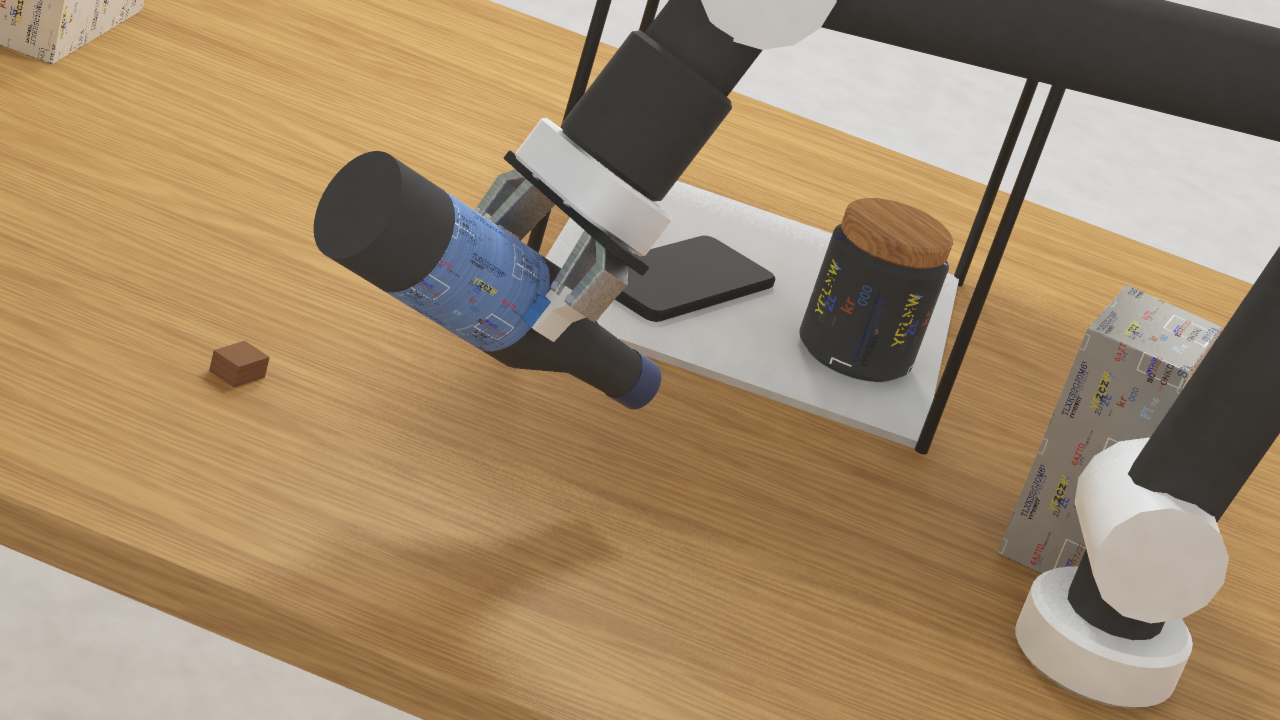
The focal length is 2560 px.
does the box at (1102, 414) exceed 100 cm in distance from the camera

Yes.

does the surface at (62, 269) exceed 70 cm in distance from the camera

Yes.

does the bottle at (465, 275) exceed 200 cm in distance from the camera

No.

does the surface at (789, 98) exceed 300 cm in distance from the camera

Yes.

does the block at (239, 364) exceed 220 cm in distance from the camera

No.

does the surface at (645, 246) exceed 200 cm in distance from the camera

No.

